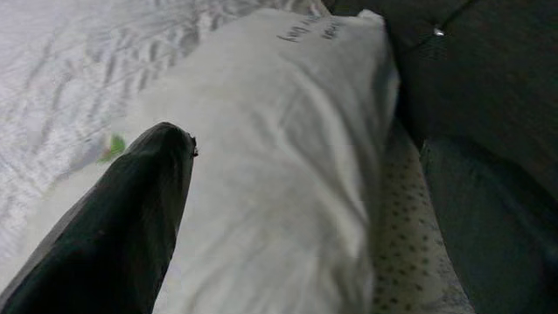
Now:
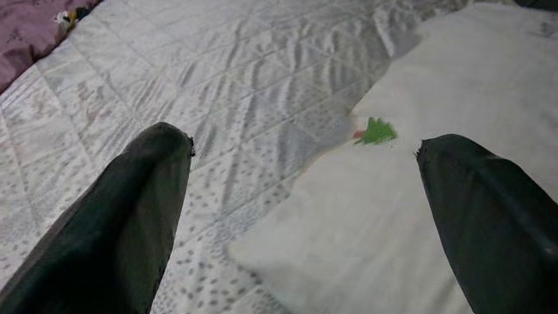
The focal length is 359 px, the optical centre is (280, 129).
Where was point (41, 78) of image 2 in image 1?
out of view
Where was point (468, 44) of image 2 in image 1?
[223, 50]
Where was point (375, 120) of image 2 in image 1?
[115, 137]
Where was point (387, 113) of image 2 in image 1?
[126, 128]
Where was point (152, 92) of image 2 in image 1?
out of view
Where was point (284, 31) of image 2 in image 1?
[101, 43]
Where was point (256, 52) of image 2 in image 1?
[64, 69]
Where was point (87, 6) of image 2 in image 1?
out of view
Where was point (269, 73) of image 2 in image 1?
[74, 90]
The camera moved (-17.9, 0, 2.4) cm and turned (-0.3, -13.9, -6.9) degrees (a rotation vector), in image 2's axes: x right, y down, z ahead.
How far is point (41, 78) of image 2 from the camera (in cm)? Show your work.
Same point in image 1: out of view, so can't triangulate
Depth ≈ 77.4 cm
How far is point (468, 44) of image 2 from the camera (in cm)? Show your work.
Same point in image 1: (223, 50)
Lens distortion: small
Corrected for the turn = (223, 50) rotated by (0.3, 13.9, 6.9) degrees = (320, 47)
Disparity in x = 320 - 468 = -148 px
Pixels from centre = 320 - 280 = 40 px
Depth = (focal length × move right - pixels from centre × move ahead) / disparity = (359 × (-17.9) - 40 × 2.4) / (-148) = (-6426.1 - 96) / (-148) = -6522.1 / (-148) = 44.1 cm
